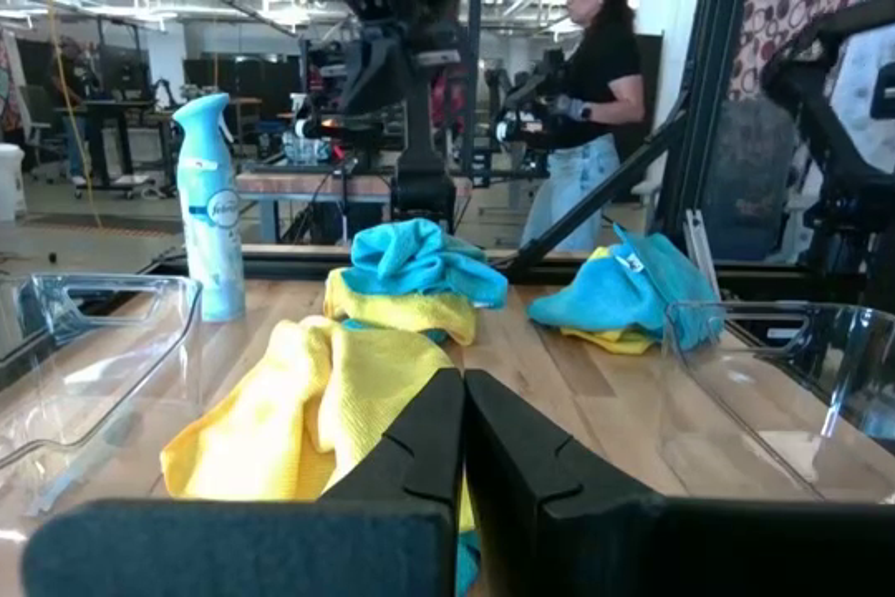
Q1. What lateral offset separates the yellow cloth at pixel (411, 312) from the gripper's fingertips? I need it in m.
A1. 0.018 to the left

Q2. Along the direction of approach, how far does the yellow cloth at pixel (411, 312) lie ahead of the tips? I need it in m. Just the number.
A2. 0.425

